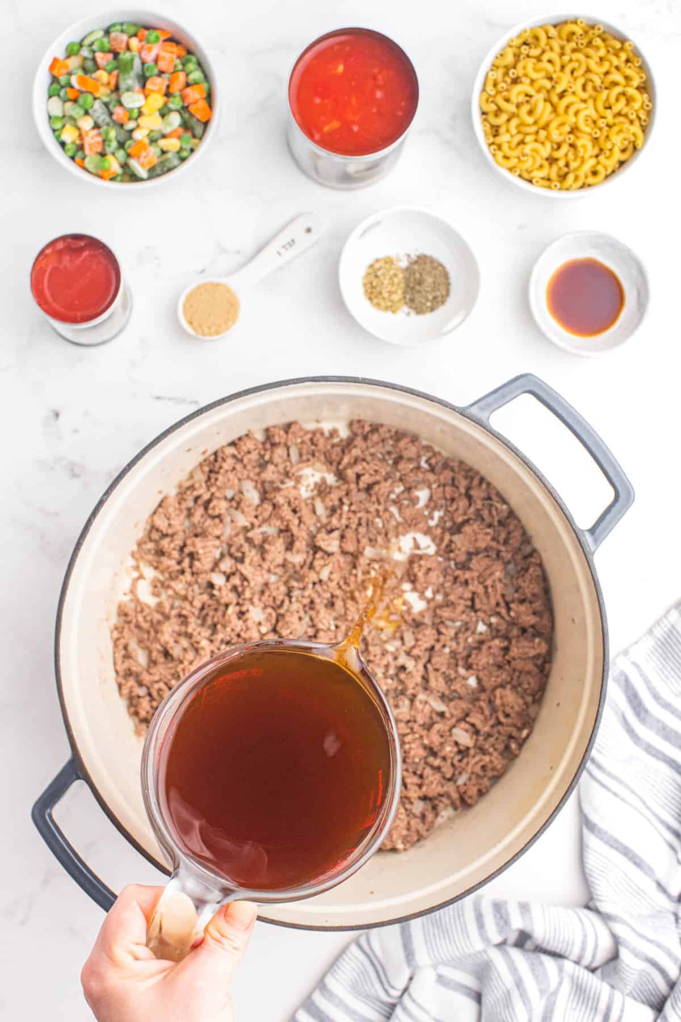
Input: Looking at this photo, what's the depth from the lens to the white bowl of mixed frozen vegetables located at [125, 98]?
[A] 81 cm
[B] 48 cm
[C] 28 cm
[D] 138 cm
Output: A
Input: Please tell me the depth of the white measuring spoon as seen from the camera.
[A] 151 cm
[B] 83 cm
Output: B
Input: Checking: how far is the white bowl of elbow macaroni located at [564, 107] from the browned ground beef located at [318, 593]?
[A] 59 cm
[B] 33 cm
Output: B
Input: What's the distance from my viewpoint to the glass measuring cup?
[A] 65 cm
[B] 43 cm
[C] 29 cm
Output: A
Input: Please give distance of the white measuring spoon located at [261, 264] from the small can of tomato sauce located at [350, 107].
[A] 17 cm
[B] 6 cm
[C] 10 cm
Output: C
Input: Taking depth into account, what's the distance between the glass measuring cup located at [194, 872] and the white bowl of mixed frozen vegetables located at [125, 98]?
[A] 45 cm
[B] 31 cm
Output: A
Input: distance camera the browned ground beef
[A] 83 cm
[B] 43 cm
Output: A
